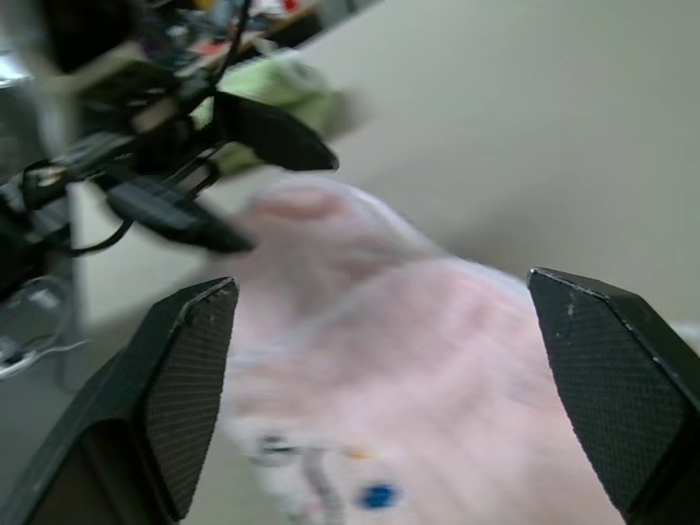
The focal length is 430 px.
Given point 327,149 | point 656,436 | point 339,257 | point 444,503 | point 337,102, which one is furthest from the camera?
point 337,102

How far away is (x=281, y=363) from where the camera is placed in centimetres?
21.2

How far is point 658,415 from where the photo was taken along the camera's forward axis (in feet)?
0.200

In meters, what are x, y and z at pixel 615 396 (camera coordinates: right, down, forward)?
(0.045, 0.022, 0.071)

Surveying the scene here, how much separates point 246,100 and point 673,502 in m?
0.205

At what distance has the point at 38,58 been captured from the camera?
160 mm

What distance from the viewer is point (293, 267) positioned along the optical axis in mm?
267

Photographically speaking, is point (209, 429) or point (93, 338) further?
point (93, 338)

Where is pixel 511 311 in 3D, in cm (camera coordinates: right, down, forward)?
(7.0, 2.1, 18.0)

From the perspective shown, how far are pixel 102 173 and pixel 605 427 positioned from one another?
188mm

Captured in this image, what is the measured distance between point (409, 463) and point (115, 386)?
0.404 ft

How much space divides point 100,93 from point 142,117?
22 mm

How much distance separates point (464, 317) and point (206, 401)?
0.445ft

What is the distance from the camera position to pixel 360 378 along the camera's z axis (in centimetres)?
18.9

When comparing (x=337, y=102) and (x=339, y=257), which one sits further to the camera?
(x=337, y=102)

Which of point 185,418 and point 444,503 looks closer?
point 185,418

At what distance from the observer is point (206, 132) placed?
212mm

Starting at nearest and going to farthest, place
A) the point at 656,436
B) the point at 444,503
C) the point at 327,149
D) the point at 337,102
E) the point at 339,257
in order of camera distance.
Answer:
1. the point at 656,436
2. the point at 444,503
3. the point at 327,149
4. the point at 339,257
5. the point at 337,102

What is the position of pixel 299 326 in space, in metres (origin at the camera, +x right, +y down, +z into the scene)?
(-0.023, 0.034, 0.227)

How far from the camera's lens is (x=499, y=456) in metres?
0.144

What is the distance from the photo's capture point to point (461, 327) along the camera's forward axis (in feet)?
0.616

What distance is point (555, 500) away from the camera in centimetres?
12.8

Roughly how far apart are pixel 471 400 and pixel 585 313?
0.308ft
